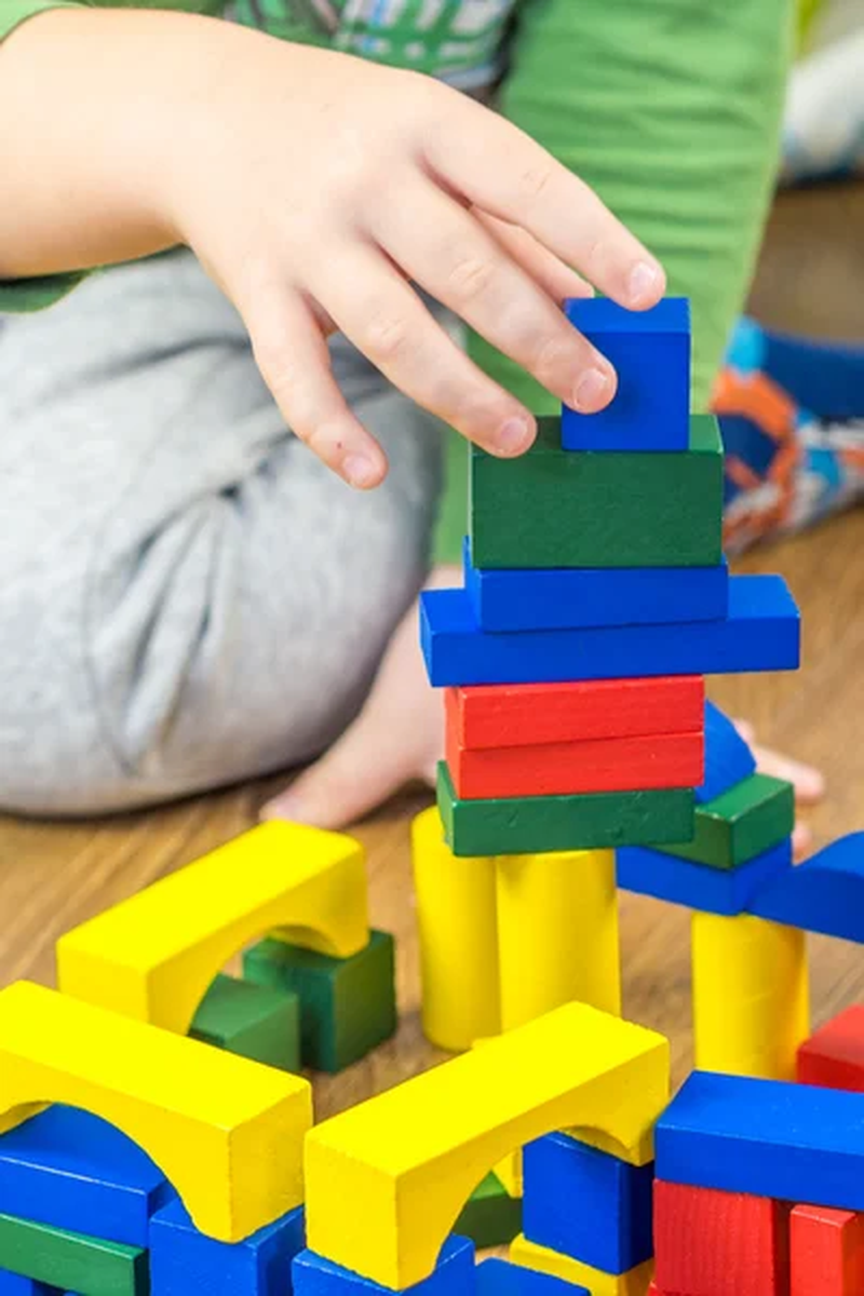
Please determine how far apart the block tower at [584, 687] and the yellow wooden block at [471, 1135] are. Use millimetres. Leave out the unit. 106
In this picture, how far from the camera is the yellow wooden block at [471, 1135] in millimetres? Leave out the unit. 633
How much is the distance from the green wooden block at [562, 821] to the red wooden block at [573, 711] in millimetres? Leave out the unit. 27
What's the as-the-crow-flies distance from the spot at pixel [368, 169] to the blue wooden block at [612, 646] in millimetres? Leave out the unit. 117
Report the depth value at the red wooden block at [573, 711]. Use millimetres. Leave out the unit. 684
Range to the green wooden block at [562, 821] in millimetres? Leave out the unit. 695
